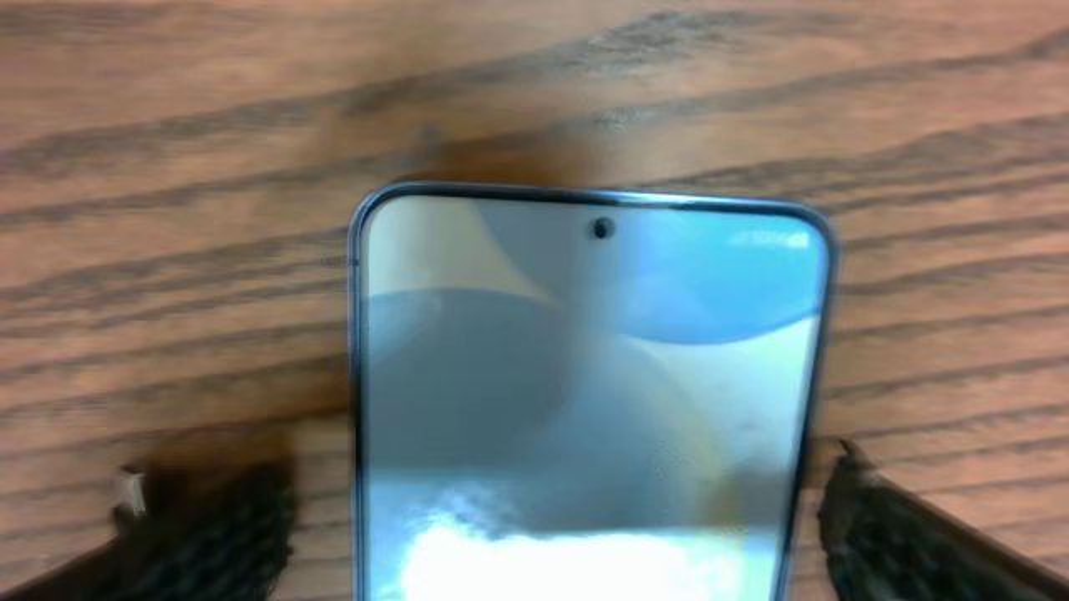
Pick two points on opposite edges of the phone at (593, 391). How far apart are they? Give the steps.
Actual span ~ 8.3 cm
Edges: (353, 391), (814, 391)
Span in pixels = 814 - 353 = 461 px
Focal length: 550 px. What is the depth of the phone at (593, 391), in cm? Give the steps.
Depth = focal length * actual span / span in pixels = 550 * 8.3 / 461 = 9.9 cm
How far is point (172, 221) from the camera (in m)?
0.09
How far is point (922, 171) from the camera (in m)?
0.09
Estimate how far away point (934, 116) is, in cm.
9.1
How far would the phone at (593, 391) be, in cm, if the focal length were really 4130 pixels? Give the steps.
Depth = focal length * actual span / span in pixels = 4130 * 8.3 / 461 = 74.4 cm
